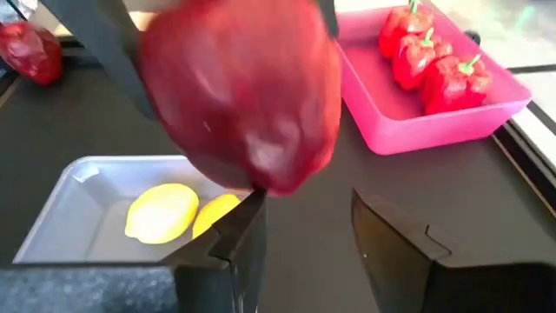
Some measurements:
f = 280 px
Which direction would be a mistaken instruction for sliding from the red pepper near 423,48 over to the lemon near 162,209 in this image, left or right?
right
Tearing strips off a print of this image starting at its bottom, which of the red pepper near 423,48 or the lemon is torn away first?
the lemon
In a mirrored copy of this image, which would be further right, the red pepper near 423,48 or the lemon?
the lemon
